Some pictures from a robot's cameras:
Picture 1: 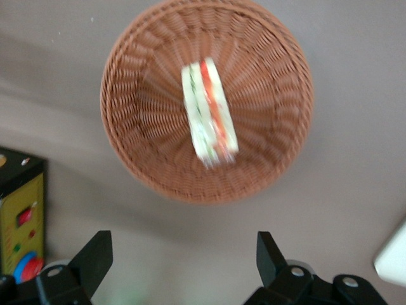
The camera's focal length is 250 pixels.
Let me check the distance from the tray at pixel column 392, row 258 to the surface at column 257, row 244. 497 millimeters
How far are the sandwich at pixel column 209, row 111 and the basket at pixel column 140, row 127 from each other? 154 millimeters
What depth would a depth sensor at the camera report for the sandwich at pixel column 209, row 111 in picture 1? 305 millimeters
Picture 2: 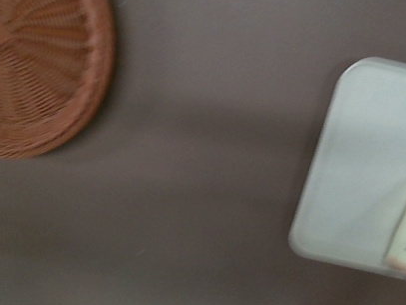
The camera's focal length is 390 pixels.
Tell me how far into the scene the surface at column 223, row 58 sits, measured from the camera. 476 millimeters
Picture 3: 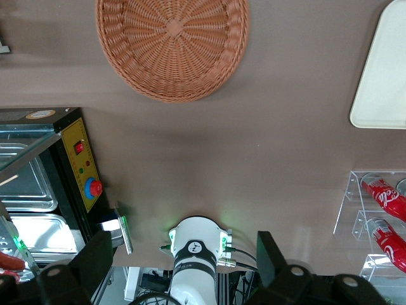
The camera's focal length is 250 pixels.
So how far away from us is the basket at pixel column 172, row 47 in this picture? 529 millimeters
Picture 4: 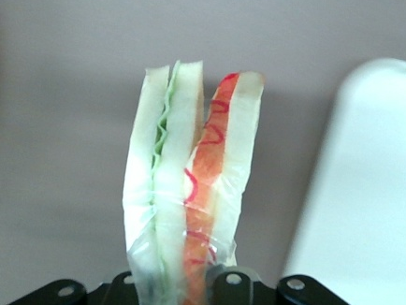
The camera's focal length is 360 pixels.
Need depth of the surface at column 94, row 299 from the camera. 111 millimeters
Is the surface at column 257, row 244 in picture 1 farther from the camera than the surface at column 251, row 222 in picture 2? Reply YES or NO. NO
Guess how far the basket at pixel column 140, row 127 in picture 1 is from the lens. 410 millimeters
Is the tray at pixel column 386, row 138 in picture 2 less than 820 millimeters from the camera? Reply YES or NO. YES
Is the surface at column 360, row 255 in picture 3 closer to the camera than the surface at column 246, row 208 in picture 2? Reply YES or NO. NO
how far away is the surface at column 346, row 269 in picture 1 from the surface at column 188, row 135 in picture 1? 425 millimeters
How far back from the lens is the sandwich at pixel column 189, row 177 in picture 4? 141 millimeters
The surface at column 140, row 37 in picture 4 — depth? 261 millimeters
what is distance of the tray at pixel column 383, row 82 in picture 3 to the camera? 546 millimeters
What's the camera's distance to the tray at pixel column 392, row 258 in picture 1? 478 millimeters
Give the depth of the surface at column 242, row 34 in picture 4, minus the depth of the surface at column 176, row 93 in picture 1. -118 millimeters
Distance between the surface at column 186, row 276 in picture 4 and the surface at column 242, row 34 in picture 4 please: 186 millimeters
